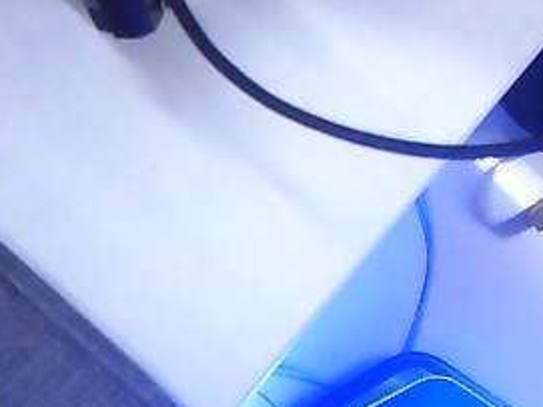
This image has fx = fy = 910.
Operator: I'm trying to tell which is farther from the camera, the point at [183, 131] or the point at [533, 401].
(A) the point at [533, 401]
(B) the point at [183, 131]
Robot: A
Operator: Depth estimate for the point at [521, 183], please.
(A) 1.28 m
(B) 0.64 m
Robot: A
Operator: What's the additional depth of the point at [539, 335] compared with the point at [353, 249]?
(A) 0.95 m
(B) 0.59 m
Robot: A
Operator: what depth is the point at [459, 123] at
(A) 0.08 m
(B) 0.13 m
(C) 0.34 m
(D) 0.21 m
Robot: C
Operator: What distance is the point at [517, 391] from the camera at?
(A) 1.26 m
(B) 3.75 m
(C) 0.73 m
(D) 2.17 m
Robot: A
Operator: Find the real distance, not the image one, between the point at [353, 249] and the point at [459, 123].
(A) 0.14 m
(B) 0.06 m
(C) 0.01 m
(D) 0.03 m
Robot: B
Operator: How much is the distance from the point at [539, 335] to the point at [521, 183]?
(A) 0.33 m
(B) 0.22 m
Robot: B
